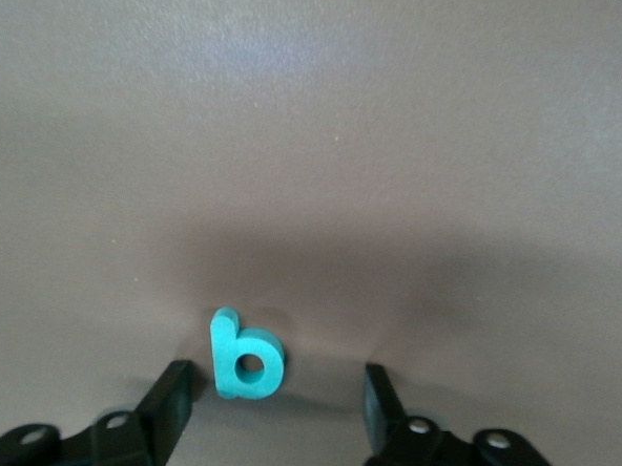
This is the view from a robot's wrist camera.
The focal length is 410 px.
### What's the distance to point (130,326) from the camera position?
14.7 cm

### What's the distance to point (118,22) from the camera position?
12.7 cm

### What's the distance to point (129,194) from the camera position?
13.8 cm

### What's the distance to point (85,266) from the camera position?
14.3 cm

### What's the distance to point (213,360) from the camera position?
14.0 cm

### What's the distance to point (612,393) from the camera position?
15.0 cm

